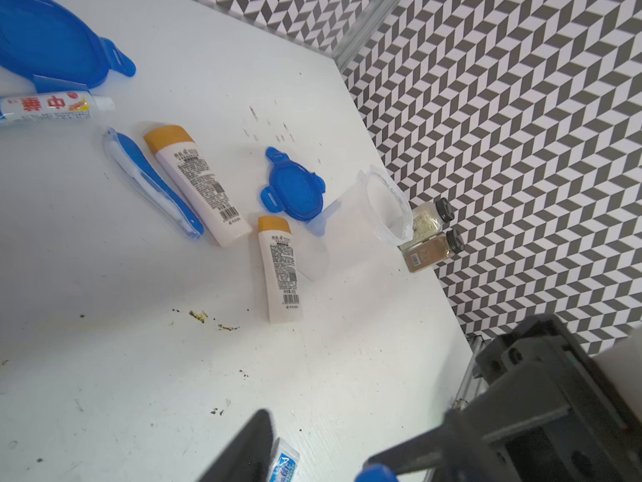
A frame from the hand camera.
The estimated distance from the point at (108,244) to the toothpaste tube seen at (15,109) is 4.3 inches.
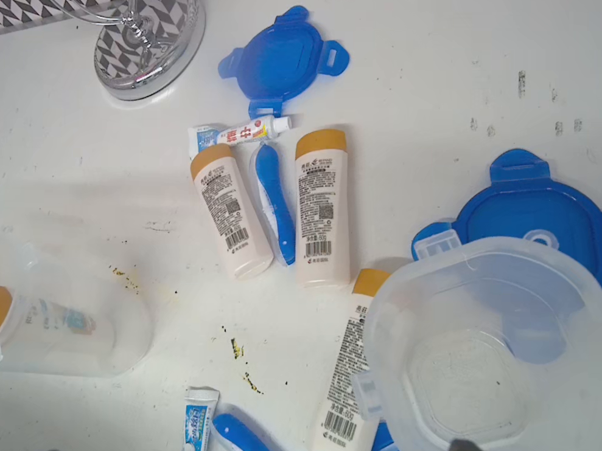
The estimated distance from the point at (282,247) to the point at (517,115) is 7.4 inches.
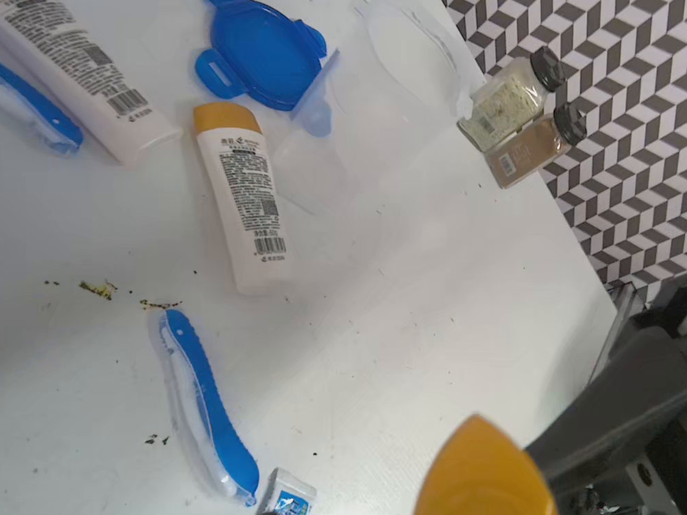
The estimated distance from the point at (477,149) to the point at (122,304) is 15.6 inches.
